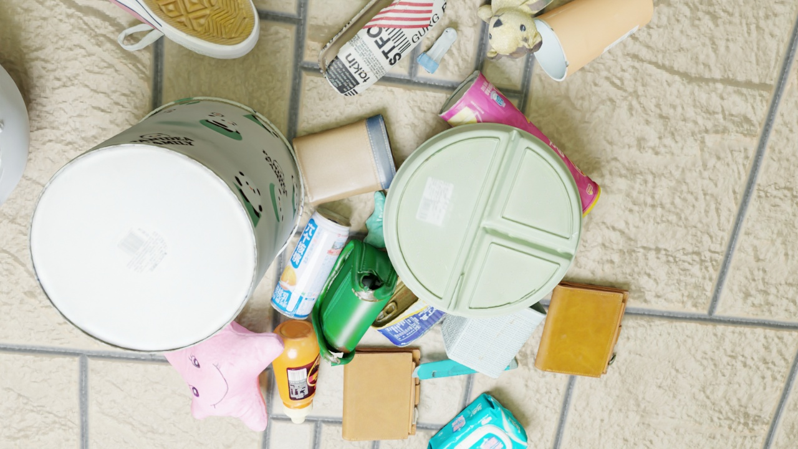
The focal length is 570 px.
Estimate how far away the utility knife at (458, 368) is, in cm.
78.5
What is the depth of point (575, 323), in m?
0.769
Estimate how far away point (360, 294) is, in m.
0.661
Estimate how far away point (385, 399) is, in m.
0.772
